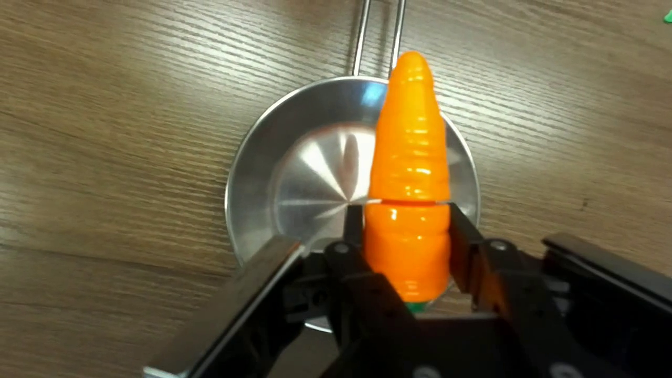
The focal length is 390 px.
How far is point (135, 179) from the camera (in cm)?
22.5
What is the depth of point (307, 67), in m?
0.234
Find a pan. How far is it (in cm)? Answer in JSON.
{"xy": [310, 195], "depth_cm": 23.2}
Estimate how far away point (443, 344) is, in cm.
7.8
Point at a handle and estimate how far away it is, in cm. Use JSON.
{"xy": [397, 37], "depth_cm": 23.6}
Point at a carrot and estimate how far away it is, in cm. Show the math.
Position in the image: (409, 163)
Edges: (370, 181), (449, 181)
Apparent size = 449 - 370 = 79 px
Actual size: about 3.0 cm
Depth = focal length * actual size / apparent size = 390 * 3.0 / 79 = 14.8 cm
